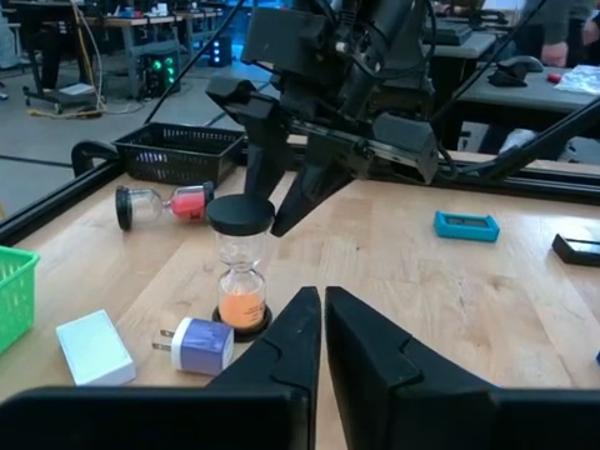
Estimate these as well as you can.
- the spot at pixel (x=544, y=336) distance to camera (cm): 32.0
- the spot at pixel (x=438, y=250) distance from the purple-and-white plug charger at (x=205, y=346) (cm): 26.9
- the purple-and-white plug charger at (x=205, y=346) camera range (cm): 25.2
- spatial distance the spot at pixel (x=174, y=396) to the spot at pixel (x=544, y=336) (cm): 35.6
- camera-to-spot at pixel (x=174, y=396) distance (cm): 3.4
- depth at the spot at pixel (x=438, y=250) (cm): 42.4
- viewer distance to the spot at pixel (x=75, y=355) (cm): 25.0
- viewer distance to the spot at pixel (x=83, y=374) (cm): 23.8
